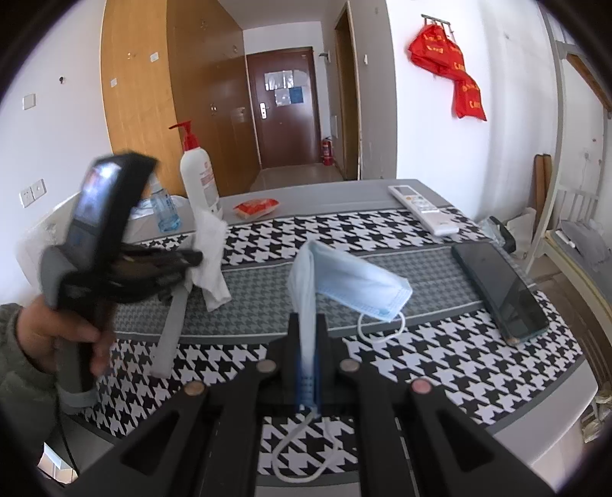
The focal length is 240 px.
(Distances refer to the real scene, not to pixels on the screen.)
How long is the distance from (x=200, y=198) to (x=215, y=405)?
1.199 ft

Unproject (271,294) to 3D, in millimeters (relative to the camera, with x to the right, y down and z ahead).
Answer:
(-38, 38, 250)

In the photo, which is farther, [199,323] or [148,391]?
[199,323]

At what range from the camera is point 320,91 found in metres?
2.962

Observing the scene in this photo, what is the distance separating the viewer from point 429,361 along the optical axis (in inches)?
6.44

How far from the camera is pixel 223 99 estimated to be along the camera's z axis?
1844 mm

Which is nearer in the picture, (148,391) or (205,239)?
(148,391)

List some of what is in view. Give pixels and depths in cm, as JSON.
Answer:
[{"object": "blue spray bottle", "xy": [165, 212], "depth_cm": 39.6}, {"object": "white pump bottle", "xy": [198, 180], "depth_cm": 34.0}, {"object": "remote control", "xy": [422, 208], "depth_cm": 34.4}, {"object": "red packet", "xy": [256, 207], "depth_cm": 39.0}]

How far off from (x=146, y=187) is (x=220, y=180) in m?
1.962

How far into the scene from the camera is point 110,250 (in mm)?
109

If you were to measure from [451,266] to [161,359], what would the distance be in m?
0.342

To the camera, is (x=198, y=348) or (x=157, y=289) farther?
(x=198, y=348)

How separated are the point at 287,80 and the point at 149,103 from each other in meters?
2.674

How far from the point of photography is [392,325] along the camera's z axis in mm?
200

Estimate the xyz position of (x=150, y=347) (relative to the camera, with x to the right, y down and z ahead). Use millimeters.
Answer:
(-167, 93, 196)

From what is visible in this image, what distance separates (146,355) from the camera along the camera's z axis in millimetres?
188

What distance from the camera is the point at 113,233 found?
0.108 meters

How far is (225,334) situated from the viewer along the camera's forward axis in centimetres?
21.0
